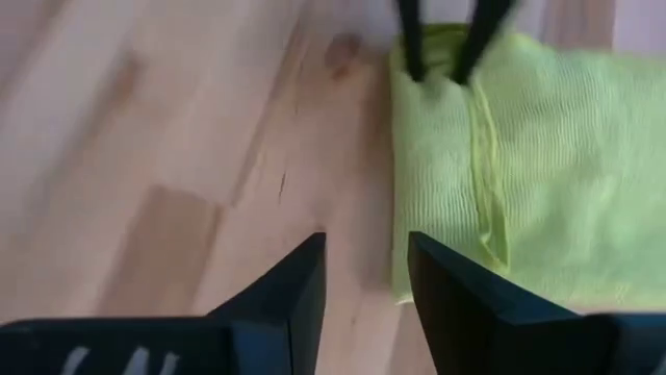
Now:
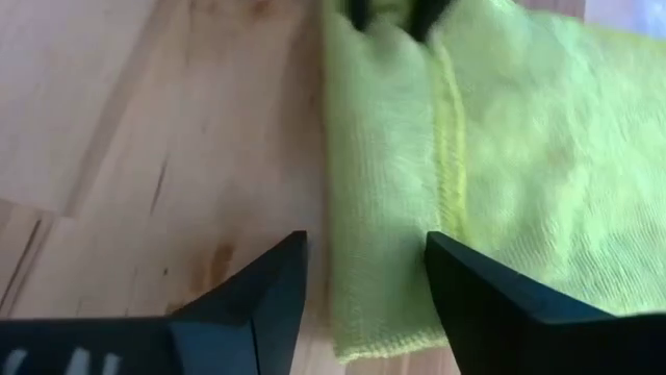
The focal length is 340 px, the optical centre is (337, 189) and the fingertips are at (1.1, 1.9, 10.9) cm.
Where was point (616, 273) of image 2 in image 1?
[638, 262]
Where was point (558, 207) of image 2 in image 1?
[584, 207]
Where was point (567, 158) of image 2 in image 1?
[595, 168]
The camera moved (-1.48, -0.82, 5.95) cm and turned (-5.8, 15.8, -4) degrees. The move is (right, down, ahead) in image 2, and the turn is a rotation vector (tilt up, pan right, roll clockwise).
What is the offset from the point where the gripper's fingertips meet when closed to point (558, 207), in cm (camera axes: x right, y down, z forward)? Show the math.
Same point in image 1: (584, 207)
Lens distortion: small
With the camera's turn undone = (584, 207) rotated by (5.8, -15.8, 4) degrees = (461, 184)
Shift in x = 461 - 558 = -97 px
Pixels from centre = 461 - 337 = 124 px
Depth = (focal length * move right - pixels from centre * move ahead) / shift = (340 * (-1.48) - 124 * 5.95) / (-97) = (-503.2 - 737.8) / (-97) = -1241 / (-97) = 12.8 cm
Right of the camera = (x - centre x) * depth / focal length = (558 - 337) * 12.8 / 340 = 8.3 cm
Down from the camera = (y - centre y) * depth / focal length = (207 - 189) * 12.8 / 340 = 0.7 cm
From the fingertips = (right, down, depth) - fingertips = (8.3, 0.7, 12.8) - (1.1, 1.9, 10.9) = (7.2, -1.2, 1.9) cm
Between the fingers? no
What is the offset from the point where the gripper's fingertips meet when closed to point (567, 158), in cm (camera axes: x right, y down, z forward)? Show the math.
Same point in image 1: (595, 168)
Lens distortion: small
With the camera's turn undone = (595, 168) rotated by (5.8, -15.8, 4) degrees = (473, 151)
Shift in x = 473 - 567 = -94 px
Pixels from centre = 473 - 337 = 136 px
Depth = (focal length * move right - pixels from centre * move ahead) / shift = (340 * (-1.48) - 136 * 5.95) / (-94) = (-503.2 - 809.2) / (-94) = -1312.4 / (-94) = 14.0 cm
Right of the camera: about 9.7 cm
Down from the camera: about -1.3 cm
From the fingertips = (right, down, depth) - fingertips = (9.7, -1.3, 14.0) - (1.1, 1.9, 10.9) = (8.6, -3.2, 3.1) cm
Between the fingers? no
